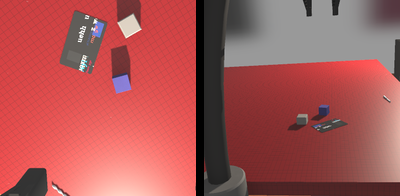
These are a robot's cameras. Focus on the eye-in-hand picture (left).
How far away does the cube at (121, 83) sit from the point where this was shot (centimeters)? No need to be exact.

37 cm

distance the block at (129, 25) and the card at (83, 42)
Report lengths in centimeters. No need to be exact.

8 cm

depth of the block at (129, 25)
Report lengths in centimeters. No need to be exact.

35 cm

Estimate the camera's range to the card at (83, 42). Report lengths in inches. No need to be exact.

15 in

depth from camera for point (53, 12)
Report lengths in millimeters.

379 mm

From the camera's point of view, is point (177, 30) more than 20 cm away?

Yes

